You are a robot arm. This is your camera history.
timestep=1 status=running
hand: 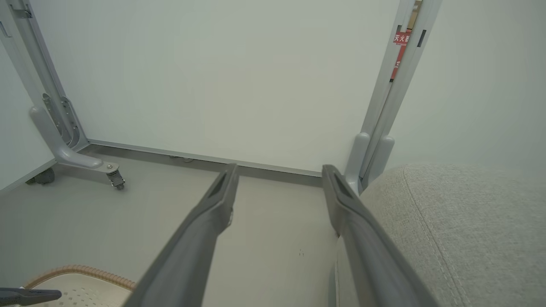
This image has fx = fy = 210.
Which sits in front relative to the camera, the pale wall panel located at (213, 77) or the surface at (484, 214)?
surface at (484, 214)

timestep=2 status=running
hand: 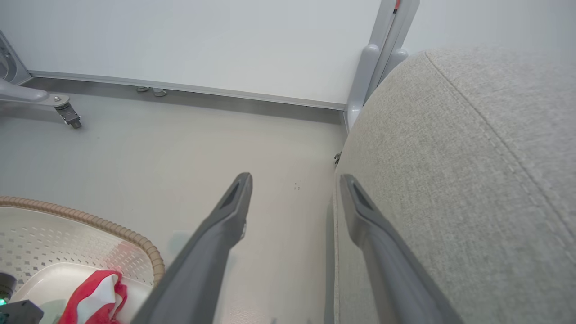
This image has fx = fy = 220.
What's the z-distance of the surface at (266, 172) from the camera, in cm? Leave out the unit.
50.8

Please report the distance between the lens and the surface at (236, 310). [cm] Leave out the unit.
32.1

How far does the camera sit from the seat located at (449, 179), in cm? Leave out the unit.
12.9

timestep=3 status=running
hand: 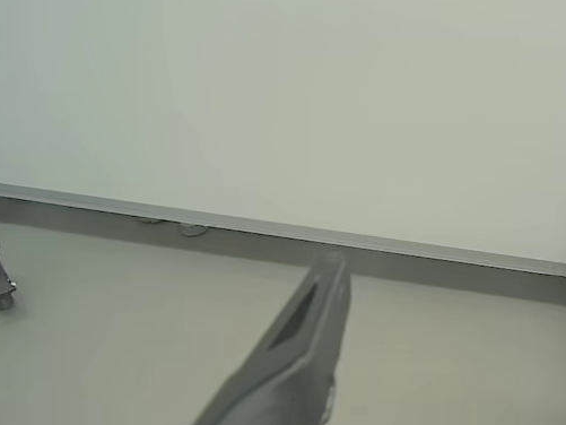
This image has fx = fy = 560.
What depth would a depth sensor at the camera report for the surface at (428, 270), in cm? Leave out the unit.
72.3

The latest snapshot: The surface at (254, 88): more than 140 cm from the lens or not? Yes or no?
No

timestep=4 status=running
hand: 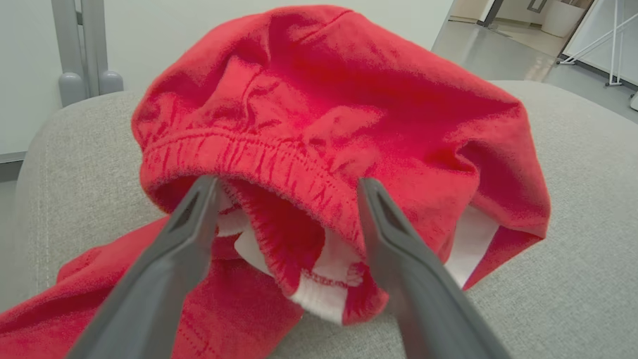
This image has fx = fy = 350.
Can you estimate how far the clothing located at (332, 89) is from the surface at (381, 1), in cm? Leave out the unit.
85.4

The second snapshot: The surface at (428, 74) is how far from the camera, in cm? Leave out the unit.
19.6

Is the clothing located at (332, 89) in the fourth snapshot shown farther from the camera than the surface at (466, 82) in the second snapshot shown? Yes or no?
No

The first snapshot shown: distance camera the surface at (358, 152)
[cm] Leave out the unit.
60.5

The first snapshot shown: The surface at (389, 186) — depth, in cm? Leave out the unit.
28.8

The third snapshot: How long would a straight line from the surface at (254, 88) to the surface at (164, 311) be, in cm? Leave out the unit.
28.6

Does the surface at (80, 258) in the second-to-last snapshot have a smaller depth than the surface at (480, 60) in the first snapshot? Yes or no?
No

